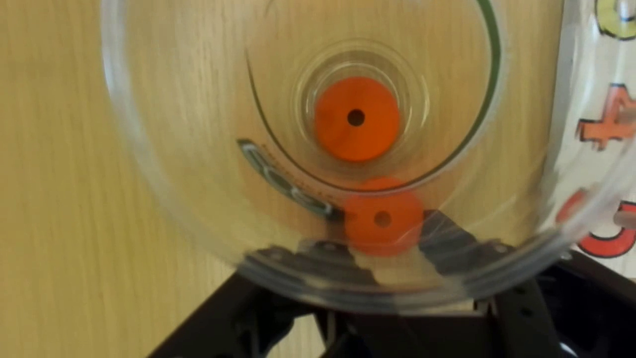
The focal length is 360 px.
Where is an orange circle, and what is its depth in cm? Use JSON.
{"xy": [356, 122], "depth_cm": 15.6}
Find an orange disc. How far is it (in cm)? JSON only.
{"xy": [383, 217], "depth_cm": 16.5}
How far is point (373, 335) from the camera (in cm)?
7.8
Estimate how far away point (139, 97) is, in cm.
17.0
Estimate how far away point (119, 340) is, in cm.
18.5
